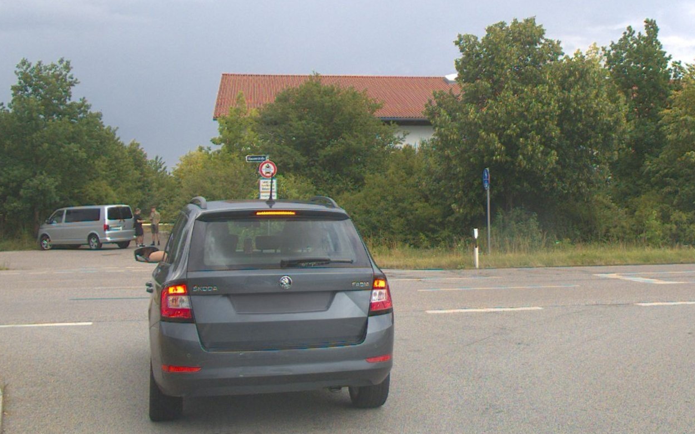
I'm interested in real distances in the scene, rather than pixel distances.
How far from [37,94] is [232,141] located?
1059cm

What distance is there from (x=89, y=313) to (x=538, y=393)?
26.9 feet

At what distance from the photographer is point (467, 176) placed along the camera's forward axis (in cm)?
3194

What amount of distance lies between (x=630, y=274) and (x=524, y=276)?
2323 mm

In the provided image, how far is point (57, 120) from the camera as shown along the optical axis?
47423 mm

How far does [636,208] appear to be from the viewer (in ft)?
119

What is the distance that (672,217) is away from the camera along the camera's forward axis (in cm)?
3223

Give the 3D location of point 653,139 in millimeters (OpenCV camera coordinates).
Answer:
(13679, -3311, 39129)

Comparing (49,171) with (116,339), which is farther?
(49,171)

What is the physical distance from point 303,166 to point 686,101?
1613cm

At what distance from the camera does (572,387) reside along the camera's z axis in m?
7.07

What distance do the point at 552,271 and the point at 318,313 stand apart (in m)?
16.5

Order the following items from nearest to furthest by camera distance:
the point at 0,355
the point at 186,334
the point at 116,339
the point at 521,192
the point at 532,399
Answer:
1. the point at 186,334
2. the point at 532,399
3. the point at 0,355
4. the point at 116,339
5. the point at 521,192

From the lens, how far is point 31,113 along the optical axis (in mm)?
44976

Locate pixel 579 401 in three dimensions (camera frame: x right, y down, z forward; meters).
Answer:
(1.74, 1.32, 6.65)

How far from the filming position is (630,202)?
3738 cm

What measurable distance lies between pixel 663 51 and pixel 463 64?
1292 centimetres

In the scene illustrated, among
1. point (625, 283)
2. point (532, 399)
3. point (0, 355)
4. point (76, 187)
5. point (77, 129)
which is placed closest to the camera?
point (532, 399)

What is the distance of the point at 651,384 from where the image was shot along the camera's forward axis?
23.2ft

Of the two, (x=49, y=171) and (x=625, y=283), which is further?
(x=49, y=171)

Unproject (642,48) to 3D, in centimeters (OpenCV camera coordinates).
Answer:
(1320, -718, 3909)

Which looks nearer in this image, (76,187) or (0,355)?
(0,355)

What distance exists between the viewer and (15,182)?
45170 mm
